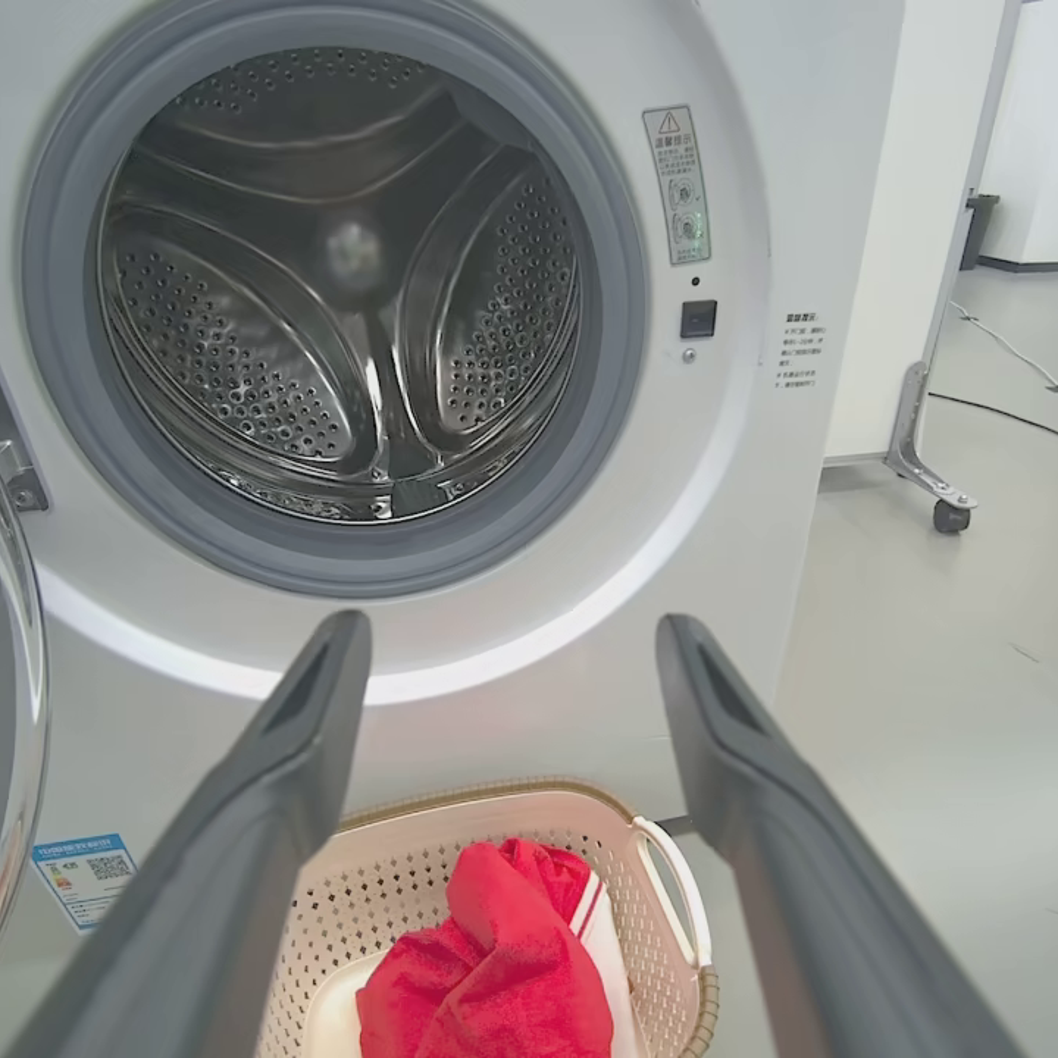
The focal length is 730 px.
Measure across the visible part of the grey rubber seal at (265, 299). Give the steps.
True size ≈ 31.0 cm
Edges: (24, 299), (647, 299)
Size in pixels = 647 - 24 = 623 px
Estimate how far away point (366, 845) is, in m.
0.492
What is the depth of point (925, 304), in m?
1.049
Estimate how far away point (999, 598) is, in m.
0.937
